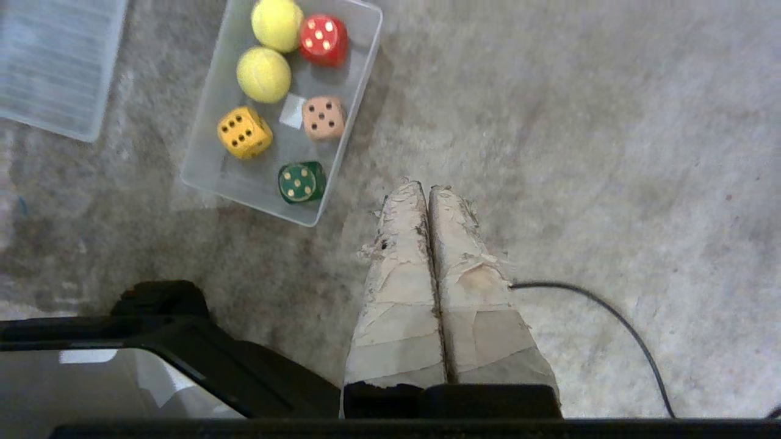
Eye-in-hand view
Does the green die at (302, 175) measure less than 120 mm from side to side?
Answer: Yes.
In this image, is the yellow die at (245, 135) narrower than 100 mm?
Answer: Yes.
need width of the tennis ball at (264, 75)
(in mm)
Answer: 67
